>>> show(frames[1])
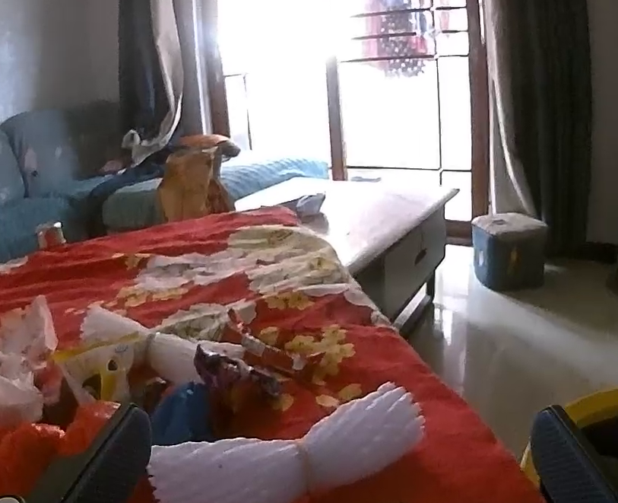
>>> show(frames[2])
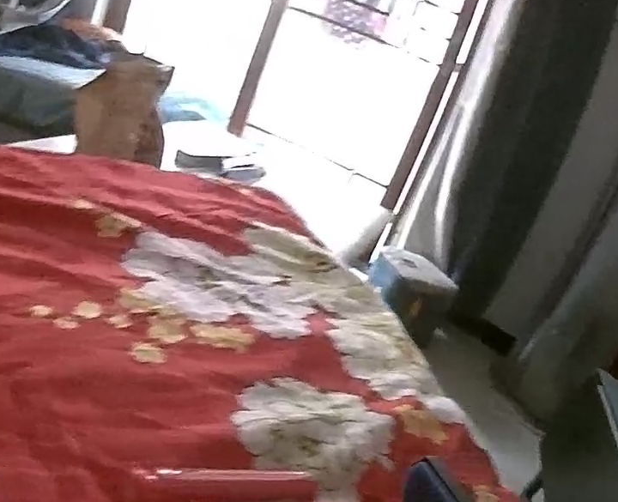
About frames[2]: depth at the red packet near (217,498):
22 cm
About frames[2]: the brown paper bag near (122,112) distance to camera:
88 cm
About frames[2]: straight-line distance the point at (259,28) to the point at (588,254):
162 cm
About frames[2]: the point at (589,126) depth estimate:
179 cm
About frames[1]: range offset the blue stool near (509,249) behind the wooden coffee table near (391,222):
38 cm
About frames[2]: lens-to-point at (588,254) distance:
168 cm
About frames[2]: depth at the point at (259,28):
223 cm
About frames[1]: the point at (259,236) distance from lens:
68 cm
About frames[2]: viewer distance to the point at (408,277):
174 cm
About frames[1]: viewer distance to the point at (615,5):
140 cm
